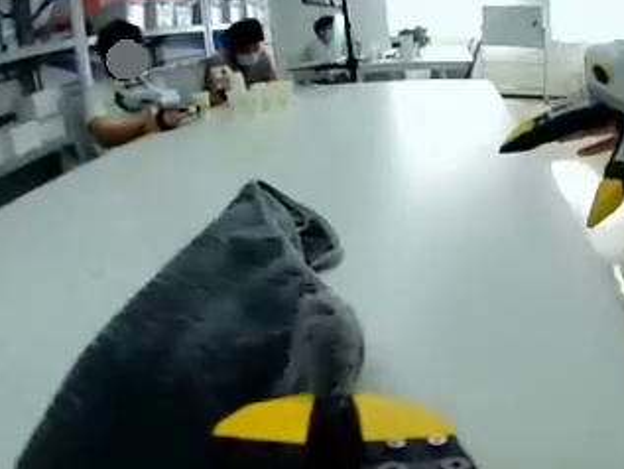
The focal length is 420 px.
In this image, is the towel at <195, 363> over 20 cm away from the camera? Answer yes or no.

Yes

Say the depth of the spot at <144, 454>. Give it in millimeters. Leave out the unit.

225

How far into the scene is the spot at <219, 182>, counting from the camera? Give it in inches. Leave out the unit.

30.5

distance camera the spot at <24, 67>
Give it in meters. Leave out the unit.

2.030

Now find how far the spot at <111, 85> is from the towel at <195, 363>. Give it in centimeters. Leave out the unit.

177.7

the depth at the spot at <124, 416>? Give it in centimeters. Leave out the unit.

24.3

